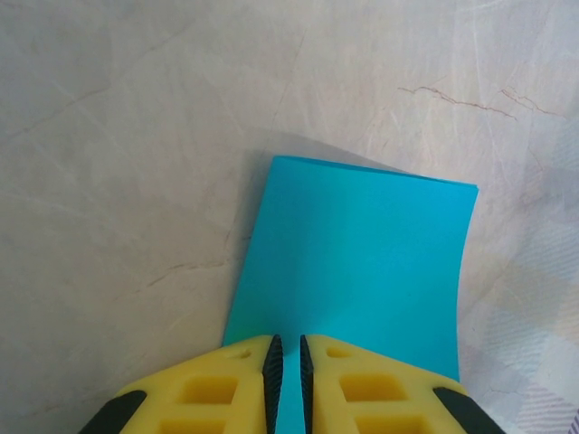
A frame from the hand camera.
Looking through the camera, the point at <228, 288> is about 78 millimeters away.
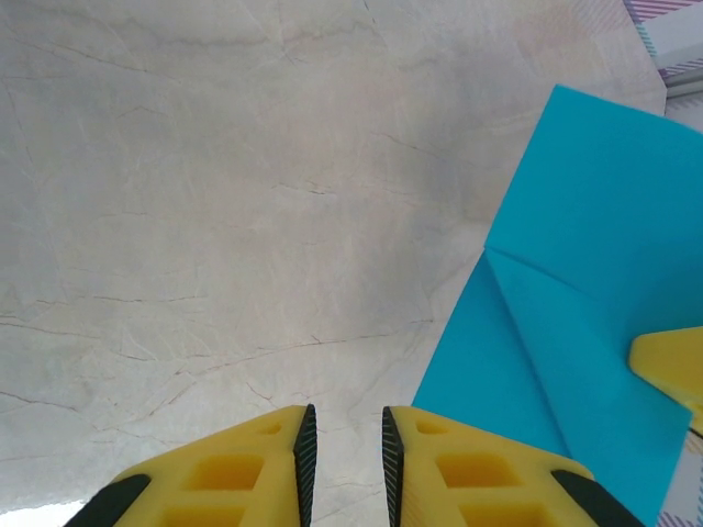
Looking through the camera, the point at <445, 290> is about 305 millimeters away.
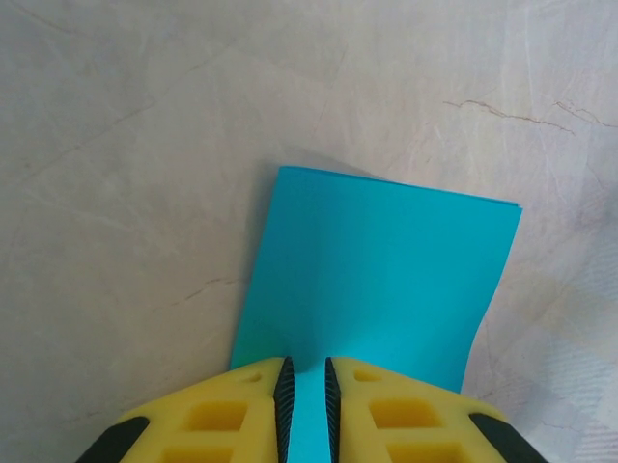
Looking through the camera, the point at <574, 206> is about 151 millimeters away.
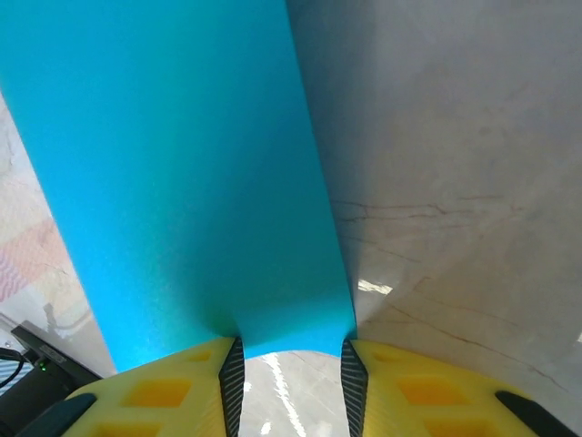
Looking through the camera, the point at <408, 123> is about 52 millimeters away.
